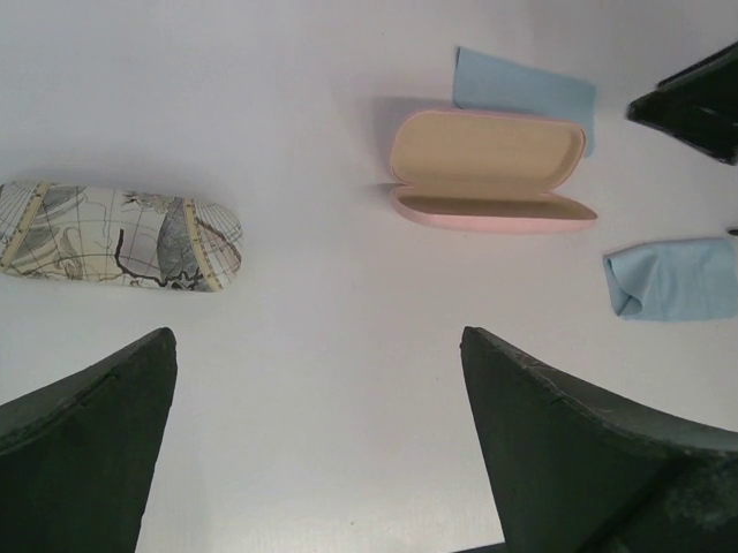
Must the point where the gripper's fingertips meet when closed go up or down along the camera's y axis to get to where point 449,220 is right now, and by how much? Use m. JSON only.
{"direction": "up", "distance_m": 0.057}

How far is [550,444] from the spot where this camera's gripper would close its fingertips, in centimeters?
7.4

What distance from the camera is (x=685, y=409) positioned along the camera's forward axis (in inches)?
17.22

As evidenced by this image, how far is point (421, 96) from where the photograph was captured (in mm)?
417

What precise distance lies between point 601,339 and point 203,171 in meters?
0.34

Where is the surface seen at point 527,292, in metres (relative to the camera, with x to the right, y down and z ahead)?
(0.126, 0.013, 0.412)

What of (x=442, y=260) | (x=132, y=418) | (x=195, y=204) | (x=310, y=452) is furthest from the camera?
(x=442, y=260)

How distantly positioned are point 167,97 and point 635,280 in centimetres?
40.9

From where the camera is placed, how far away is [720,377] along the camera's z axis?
1.490 ft

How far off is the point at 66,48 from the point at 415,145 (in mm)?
262

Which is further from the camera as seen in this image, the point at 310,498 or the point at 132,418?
the point at 310,498

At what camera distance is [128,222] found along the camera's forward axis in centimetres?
29.2

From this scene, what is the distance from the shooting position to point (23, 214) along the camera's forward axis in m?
0.28

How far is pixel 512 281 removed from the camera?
41.0cm

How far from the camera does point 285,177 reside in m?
0.37

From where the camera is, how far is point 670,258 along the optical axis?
460mm

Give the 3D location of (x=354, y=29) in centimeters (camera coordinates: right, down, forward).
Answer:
(-1.3, -20.4, 41.0)

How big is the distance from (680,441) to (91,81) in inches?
15.56

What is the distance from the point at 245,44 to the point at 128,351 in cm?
33.2

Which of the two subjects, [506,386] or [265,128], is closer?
[506,386]

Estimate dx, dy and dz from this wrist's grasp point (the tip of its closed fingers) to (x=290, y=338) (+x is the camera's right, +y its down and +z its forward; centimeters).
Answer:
(-4.1, 2.5, 19.9)

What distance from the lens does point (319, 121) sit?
38.5 centimetres

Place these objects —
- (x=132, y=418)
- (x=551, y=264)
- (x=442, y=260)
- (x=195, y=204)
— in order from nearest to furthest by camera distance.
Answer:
(x=132, y=418) → (x=195, y=204) → (x=442, y=260) → (x=551, y=264)

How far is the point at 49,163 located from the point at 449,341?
31.2 centimetres

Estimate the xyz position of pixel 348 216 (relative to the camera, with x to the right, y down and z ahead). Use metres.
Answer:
(-0.016, -0.046, 0.378)

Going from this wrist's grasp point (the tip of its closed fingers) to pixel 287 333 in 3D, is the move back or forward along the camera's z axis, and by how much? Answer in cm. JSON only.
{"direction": "forward", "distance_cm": 19.9}
